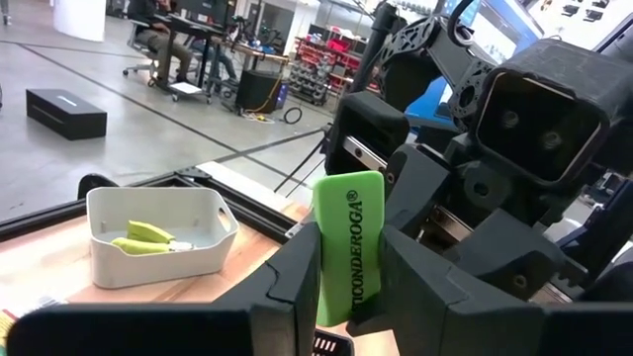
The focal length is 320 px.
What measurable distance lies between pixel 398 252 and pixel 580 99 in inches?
3.83

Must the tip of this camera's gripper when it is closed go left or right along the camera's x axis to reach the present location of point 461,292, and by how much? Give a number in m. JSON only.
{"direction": "right", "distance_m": 0.018}

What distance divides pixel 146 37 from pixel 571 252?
14.677 feet

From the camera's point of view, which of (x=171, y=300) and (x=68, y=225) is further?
(x=68, y=225)

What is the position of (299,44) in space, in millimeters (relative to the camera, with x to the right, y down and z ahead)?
(-308, -2085, 4900)

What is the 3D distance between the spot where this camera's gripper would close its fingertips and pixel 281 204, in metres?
0.669

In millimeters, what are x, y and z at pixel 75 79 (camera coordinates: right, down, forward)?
(-2673, -1111, 3473)

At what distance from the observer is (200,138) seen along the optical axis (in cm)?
313.0

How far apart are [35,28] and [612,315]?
6.233 meters

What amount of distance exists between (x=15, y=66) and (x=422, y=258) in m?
4.598

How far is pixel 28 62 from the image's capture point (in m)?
3.432

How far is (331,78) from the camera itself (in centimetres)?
503.2

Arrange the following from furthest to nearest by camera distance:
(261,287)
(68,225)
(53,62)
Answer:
(53,62)
(68,225)
(261,287)

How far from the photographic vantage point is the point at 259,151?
3.304 meters

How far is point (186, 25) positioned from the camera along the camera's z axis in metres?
3.550

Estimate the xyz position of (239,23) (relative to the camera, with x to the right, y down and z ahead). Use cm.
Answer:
(-103.5, -205.5, 415.0)

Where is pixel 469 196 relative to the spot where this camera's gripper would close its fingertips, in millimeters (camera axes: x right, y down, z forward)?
(63, -11, 46)

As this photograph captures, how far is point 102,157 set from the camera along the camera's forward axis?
2276 millimetres

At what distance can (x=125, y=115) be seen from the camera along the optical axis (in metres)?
3.046

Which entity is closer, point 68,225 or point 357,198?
point 357,198

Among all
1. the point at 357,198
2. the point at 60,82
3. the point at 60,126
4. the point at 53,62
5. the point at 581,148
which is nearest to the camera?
the point at 357,198

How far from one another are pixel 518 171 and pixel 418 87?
35.8 cm

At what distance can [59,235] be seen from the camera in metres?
0.472

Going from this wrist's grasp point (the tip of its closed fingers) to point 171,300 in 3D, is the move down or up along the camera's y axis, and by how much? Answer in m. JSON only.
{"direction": "down", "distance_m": 0.145}

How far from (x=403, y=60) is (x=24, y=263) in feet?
1.886

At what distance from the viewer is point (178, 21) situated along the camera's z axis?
11.542ft
